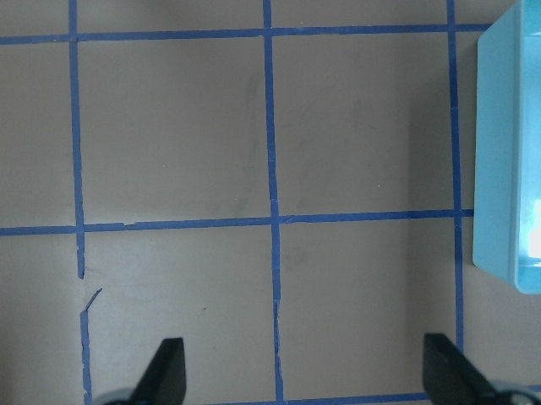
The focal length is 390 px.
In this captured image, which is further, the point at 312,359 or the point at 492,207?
the point at 312,359

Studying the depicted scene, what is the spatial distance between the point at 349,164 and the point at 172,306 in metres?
0.29

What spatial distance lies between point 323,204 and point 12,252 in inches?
15.59

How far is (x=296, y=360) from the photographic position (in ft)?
1.65

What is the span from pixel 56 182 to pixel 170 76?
0.640ft

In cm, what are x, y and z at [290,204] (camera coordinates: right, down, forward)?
(1.9, 0.6, 49.9)

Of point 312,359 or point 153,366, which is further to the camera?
point 312,359

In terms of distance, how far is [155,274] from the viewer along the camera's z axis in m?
0.49

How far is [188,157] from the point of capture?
1.616 feet

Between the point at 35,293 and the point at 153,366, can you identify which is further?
the point at 35,293

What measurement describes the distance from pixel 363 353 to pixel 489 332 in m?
0.17

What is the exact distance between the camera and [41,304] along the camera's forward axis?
49.0 centimetres

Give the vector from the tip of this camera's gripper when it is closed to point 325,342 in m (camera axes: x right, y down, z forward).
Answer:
(0.053, 0.124, 0.345)

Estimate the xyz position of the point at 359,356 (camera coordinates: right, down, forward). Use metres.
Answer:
(0.109, 0.204, 0.506)

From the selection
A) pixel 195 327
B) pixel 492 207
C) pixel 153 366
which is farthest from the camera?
pixel 195 327

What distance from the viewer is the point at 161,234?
494mm

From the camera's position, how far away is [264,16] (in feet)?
1.61

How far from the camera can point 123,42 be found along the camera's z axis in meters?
0.49

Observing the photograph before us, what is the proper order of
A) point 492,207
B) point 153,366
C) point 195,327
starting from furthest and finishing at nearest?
1. point 195,327
2. point 492,207
3. point 153,366

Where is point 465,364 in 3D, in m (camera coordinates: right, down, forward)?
(0.058, 0.051, 0.120)

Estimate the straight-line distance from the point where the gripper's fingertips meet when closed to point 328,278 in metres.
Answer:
0.35

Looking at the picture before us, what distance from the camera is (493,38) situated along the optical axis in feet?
1.51

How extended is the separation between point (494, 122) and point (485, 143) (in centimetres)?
3.0

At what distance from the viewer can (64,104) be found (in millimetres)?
485

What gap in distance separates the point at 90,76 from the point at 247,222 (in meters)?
0.27

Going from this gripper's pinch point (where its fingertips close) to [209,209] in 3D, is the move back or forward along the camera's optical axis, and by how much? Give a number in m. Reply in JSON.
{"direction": "forward", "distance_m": 0.336}

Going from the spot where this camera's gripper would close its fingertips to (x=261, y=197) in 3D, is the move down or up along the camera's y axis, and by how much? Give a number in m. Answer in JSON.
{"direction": "up", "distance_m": 0.063}
